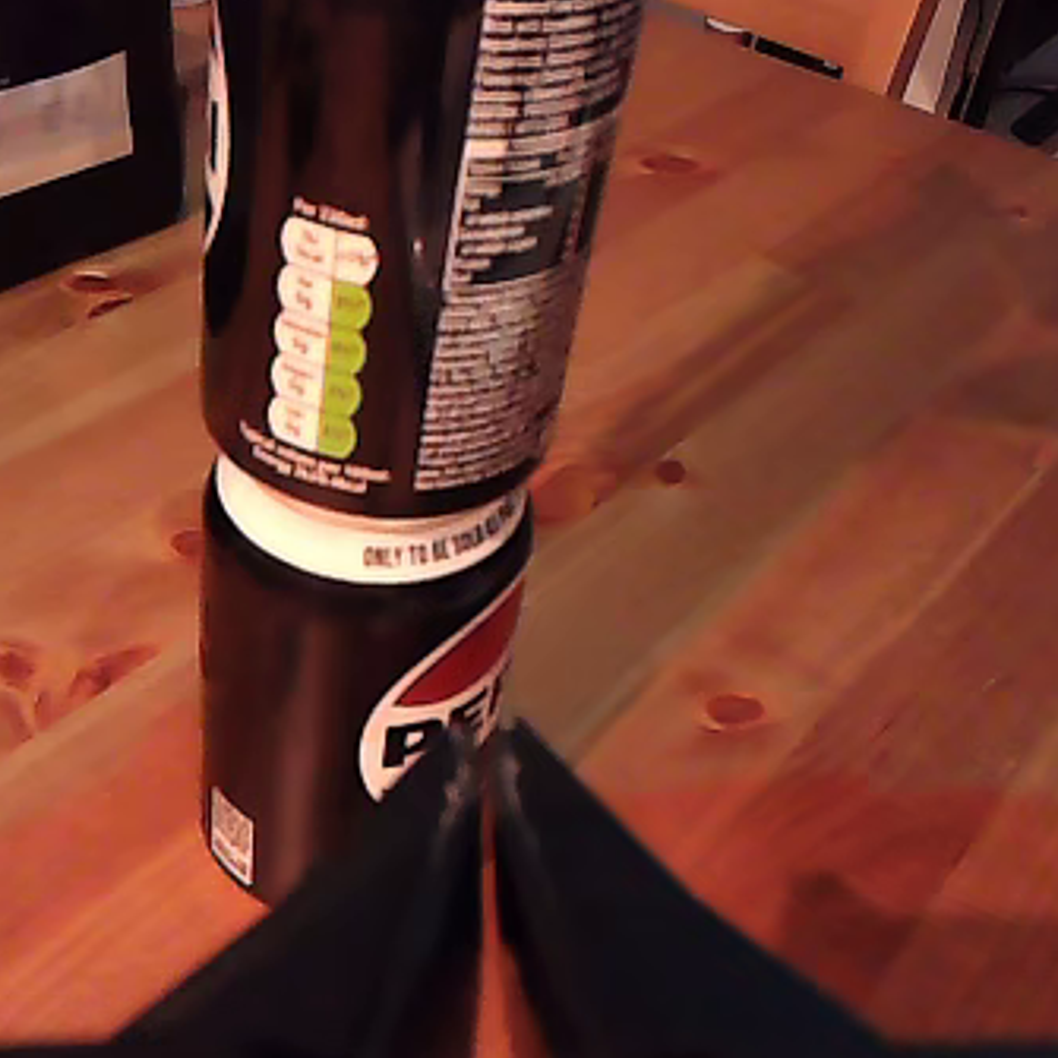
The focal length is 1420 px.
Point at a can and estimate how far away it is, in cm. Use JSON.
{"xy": [355, 636], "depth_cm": 25.6}
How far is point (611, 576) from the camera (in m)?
0.416
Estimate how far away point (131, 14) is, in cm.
49.8
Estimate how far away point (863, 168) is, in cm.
65.9
